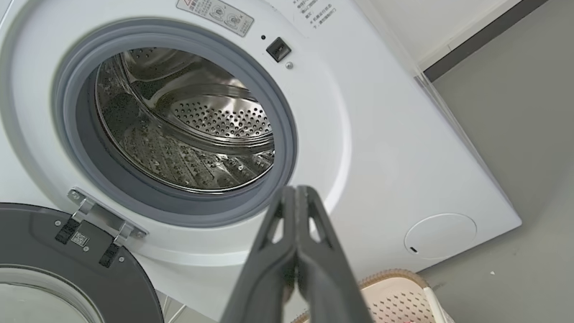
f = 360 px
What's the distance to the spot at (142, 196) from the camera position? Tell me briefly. Maybe 600 mm.
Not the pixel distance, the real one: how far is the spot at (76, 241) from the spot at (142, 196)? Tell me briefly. Just about 118 mm.
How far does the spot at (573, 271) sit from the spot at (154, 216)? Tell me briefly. Somewhere around 652 mm.
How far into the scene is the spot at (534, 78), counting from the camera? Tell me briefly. Somewhere near 761 mm.
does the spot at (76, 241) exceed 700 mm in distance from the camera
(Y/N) N
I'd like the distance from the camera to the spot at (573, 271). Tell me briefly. About 484 mm from the camera.
